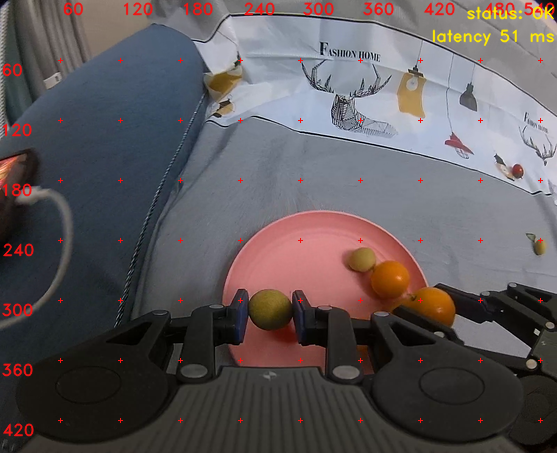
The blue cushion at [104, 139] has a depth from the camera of 17 centimetres.
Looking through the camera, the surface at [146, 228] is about 23 centimetres away.
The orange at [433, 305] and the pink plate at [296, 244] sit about 15 centimetres from each other.
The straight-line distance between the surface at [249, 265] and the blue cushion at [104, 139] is 17 centimetres.
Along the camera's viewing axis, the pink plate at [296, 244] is 26 centimetres out.
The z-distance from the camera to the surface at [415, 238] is 29 centimetres.
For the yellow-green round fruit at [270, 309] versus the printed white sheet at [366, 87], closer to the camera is the yellow-green round fruit.
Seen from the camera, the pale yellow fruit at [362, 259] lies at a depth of 24 centimetres.
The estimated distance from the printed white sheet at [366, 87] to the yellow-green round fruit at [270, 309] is 48 centimetres.
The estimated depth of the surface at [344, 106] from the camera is 42 centimetres.
